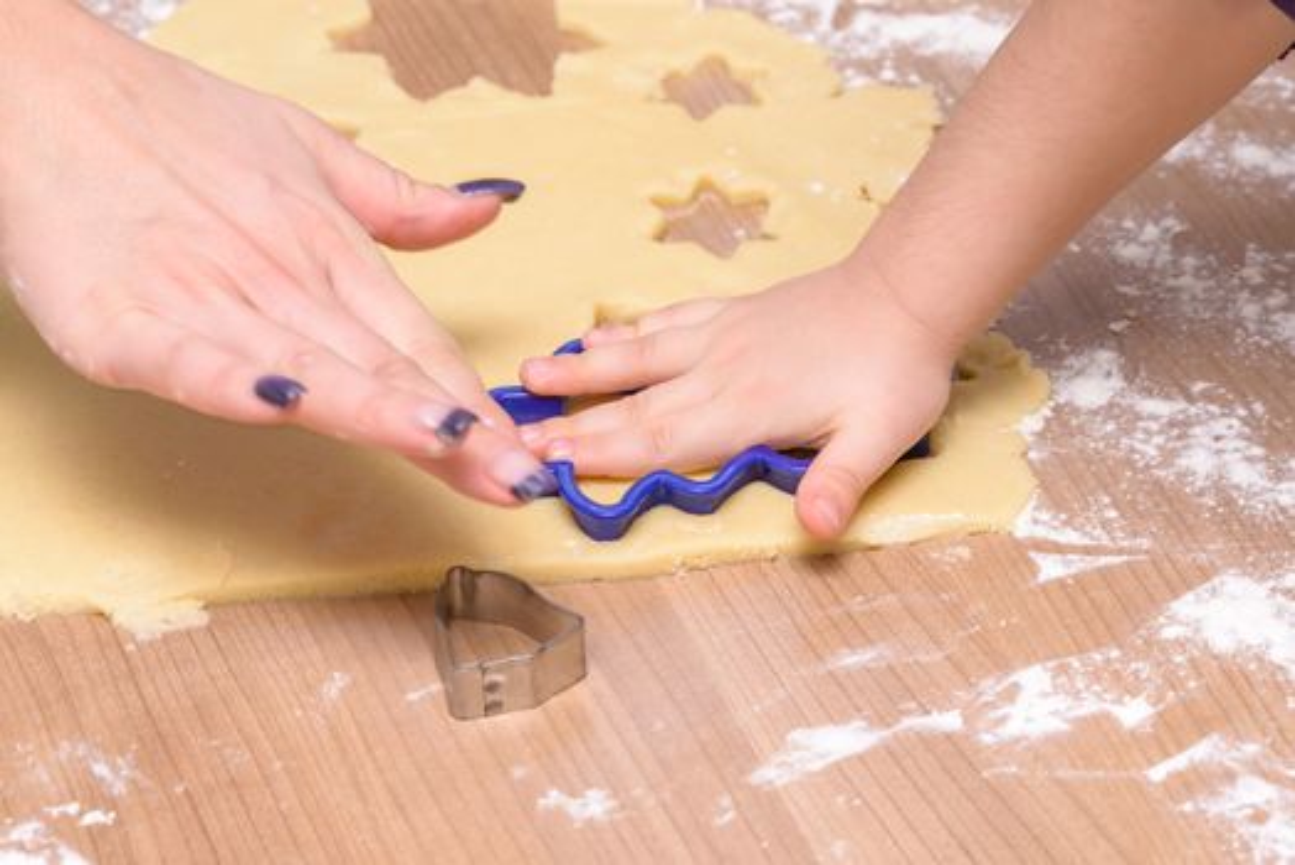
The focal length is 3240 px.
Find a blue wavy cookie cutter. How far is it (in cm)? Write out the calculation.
Position in the image: (658, 483)
Edge pixels: (490, 394), (925, 453)
Span in the image = sqrt((925 - 490)**2 + (453 - 394)**2) = 439 px
Real span ~ 11.8 cm
Distance = focal length * real span / span in the image = 3240 * 11.8 / 439 = 87.1 cm
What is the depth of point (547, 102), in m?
1.03
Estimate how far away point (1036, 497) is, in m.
0.89
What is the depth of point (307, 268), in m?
0.83
